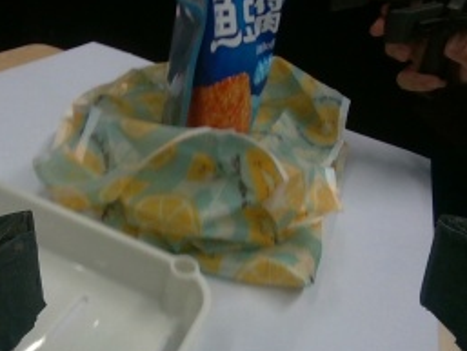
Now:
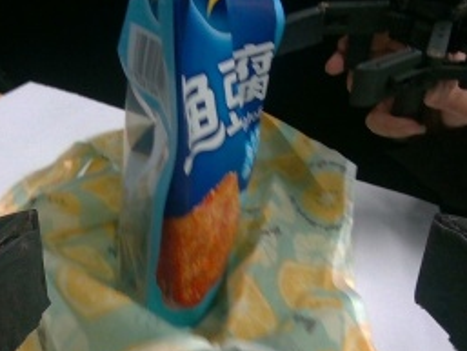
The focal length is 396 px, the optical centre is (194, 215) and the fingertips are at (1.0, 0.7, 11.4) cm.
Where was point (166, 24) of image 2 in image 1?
out of view
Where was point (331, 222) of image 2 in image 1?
[326, 144]
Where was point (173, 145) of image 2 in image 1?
[202, 28]
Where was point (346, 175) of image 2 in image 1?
[341, 108]
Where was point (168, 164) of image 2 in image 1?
[197, 42]
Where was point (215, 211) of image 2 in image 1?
[230, 95]
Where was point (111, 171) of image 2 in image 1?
[157, 90]
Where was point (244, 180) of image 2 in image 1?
[255, 87]
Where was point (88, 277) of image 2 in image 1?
[141, 120]
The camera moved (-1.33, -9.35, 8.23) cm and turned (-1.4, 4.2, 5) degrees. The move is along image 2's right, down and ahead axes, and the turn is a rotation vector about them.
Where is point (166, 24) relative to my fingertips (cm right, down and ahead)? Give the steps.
In image 1: out of view, so can't triangulate
Estimated depth ≈ 15.2 cm
Right of the camera = (x - centre x) * depth / focal length = (166 - 194) * 15.2 / 396 = -1.1 cm
Down from the camera = (y - centre y) * depth / focal length = (24 - 215) * 15.2 / 396 = -7.3 cm
Offset = (right, down, depth) - fingertips = (-1.1, -7.3, 15.2) - (1.0, 0.7, 11.4) = (-2.1, -8.0, 3.8) cm
Would the fingertips close on that exact spot? no
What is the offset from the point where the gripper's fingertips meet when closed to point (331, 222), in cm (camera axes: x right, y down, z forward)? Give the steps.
In image 1: (326, 144)
Lens distortion: small
With the camera's turn undone = (326, 144) rotated by (1.4, -4.2, -5) degrees = (288, 126)
Parallax in y = 126 - 222 = -96 px
Pixels from centre = 126 - 215 = -89 px
Depth = (focal length * move down - pixels from centre * move ahead) / parallax = (396 * (-9.35) - (-89) * 8.23) / (-96) = (-3702.6 - (-732.47)) / (-96) = -2970.13 / (-96) = 30.9 cm
Right of the camera = (x - centre x) * depth / focal length = (331 - 194) * 30.9 / 396 = 10.7 cm
Down from the camera = (y - centre y) * depth / focal length = (222 - 215) * 30.9 / 396 = 0.5 cm
Offset = (right, down, depth) - fingertips = (10.7, 0.5, 30.9) - (1.0, 0.7, 11.4) = (9.7, -0.2, 19.5) cm
Would the fingertips close on that exact spot? no
